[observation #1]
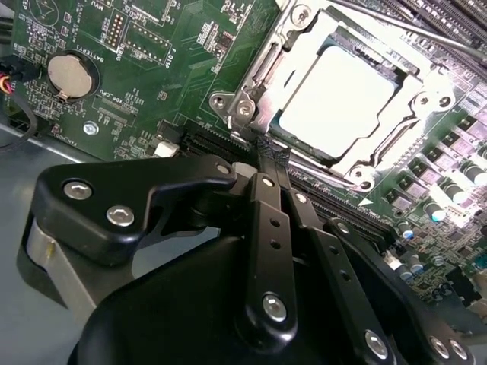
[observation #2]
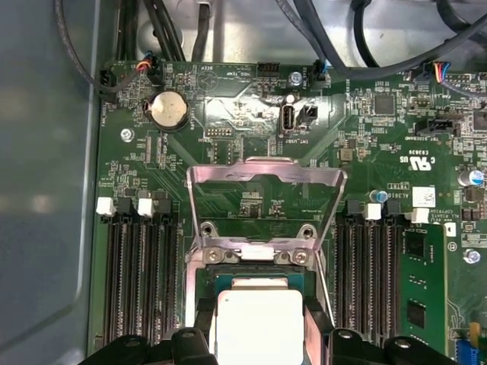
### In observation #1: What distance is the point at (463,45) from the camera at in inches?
about 5.1 in

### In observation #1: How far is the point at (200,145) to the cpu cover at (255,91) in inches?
about 1.6 in

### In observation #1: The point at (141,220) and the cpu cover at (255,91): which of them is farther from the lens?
the cpu cover at (255,91)

